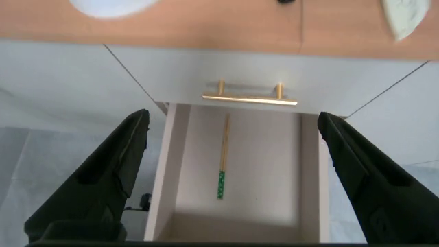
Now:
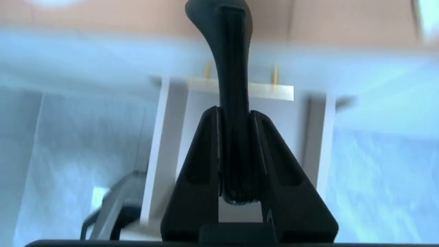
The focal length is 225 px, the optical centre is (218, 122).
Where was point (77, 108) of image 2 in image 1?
[66, 144]
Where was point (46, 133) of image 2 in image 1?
[27, 172]
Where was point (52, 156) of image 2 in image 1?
[30, 198]
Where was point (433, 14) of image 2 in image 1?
[408, 22]
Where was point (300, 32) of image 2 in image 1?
[309, 36]
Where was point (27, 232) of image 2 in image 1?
out of view
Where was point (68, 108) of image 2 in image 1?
[56, 144]
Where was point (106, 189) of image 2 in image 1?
hidden
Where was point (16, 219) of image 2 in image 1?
out of view
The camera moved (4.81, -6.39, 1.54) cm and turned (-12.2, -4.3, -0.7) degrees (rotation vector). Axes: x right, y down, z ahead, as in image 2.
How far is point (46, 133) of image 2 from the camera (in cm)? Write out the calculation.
In image 1: (27, 172)
Lens distortion: small
Corrected for the turn = (27, 172) rotated by (12.2, 4.3, 0.7) degrees = (58, 120)
Parallax in y = 120 - 133 = -13 px
Pixels from centre = 120 - 122 = -2 px
Depth = (focal length · move down - pixels from centre · move ahead) / parallax = (225 · (-6.39) - (-2) · 1.54) / (-13) = (-1437.75 - (-3.08)) / (-13) = -1434.67 / (-13) = 110.4 cm
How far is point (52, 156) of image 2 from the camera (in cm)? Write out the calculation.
In image 1: (30, 198)
Lens distortion: small
Corrected for the turn = (30, 198) rotated by (12.2, 4.3, 0.7) degrees = (64, 143)
Parallax in y = 143 - 156 = -13 px
Pixels from centre = 143 - 122 = 21 px
Depth = (focal length · move down - pixels from centre · move ahead) / parallax = (225 · (-6.39) - 21 · 1.54) / (-13) = (-1437.75 - 32.34) / (-13) = -1470.09 / (-13) = 113.1 cm
